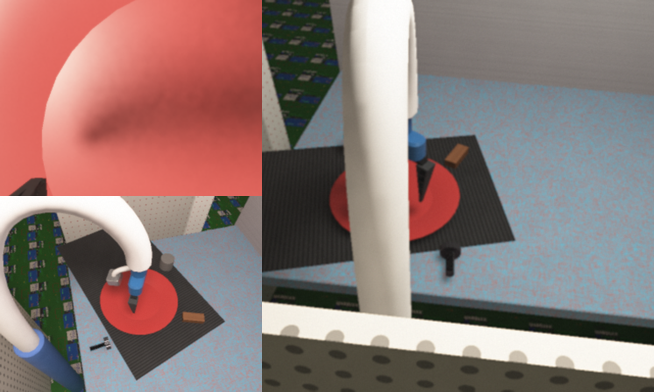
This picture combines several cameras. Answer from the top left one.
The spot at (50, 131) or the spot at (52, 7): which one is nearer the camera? spot at (52, 7)
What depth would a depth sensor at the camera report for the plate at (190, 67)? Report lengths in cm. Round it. 14
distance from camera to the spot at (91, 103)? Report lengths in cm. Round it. 14
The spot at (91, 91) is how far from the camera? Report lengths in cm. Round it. 14
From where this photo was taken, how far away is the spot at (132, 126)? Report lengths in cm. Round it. 15
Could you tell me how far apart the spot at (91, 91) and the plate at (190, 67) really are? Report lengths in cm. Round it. 5
